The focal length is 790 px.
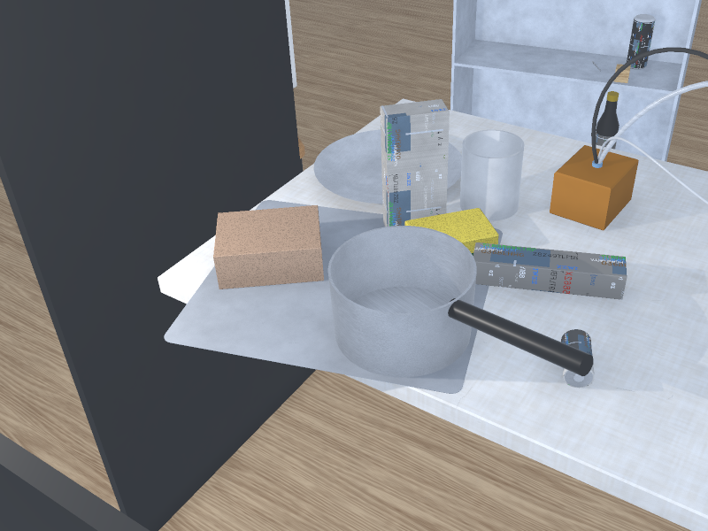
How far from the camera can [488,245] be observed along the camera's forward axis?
102.9cm

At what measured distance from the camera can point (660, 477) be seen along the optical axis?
769 millimetres

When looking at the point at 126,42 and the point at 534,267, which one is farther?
the point at 126,42

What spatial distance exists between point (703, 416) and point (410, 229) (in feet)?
1.27

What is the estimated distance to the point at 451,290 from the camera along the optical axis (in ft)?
3.23

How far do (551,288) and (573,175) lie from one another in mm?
191

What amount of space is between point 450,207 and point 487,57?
46.60 inches

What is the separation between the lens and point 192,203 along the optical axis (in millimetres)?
1493

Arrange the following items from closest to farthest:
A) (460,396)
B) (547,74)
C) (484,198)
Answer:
(460,396) < (484,198) < (547,74)

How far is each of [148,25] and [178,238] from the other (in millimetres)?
402

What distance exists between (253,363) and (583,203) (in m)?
0.98

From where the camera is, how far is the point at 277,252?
1.01 metres

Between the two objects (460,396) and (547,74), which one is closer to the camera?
(460,396)

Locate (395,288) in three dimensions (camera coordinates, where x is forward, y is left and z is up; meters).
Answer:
(1.017, -0.053, -0.030)

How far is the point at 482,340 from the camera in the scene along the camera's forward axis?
93.8 cm

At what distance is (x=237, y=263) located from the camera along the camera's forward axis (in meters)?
1.01

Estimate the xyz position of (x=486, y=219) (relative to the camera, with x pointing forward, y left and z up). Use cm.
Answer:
(108.8, -18.3, 6.3)

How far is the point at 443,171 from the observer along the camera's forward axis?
106.9cm

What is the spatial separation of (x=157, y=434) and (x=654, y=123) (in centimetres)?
159.6

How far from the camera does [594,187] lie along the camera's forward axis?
1080 mm

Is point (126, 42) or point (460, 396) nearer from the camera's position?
point (460, 396)

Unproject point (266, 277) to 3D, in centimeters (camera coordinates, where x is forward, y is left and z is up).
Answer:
(103.2, 11.4, -1.6)

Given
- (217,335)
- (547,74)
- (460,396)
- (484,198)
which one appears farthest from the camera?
(547,74)
